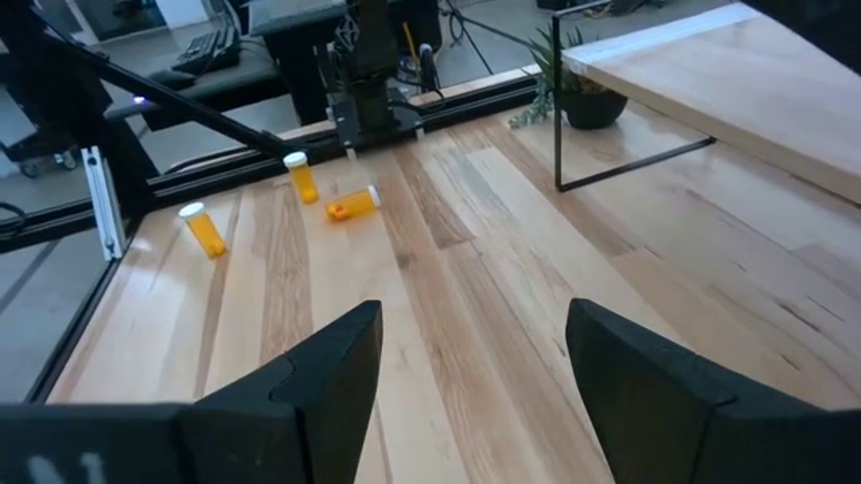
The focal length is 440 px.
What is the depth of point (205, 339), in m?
0.39
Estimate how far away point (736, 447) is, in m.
0.05
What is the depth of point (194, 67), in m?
1.00
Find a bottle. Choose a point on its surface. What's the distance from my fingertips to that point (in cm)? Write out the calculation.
Where the fingertips would meet: pixel (478, 318), depth: about 10.9 cm
Bottle: pixel (293, 160), depth: about 53.4 cm
Ahead = object depth - fingertip depth = 53.4 - 10.9 = 42.5 cm
Right of the fingertips: about -18.6 cm
Down from the fingertips: about -12.2 cm
Total distance = sqrt(ahead^2 + right^2 + down^2) = sqrt(42.5^2 + (-18.6)^2 + (-12.2)^2) = 48.0 cm
